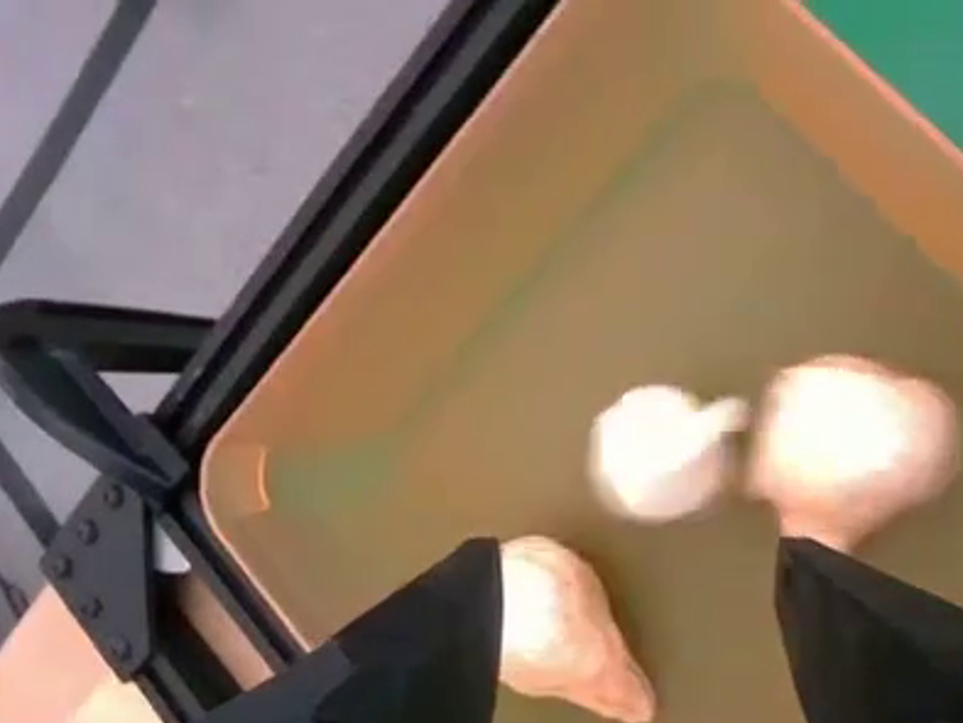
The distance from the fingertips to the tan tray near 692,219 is 14 centimeters.
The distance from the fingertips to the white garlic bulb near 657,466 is 10 centimeters.
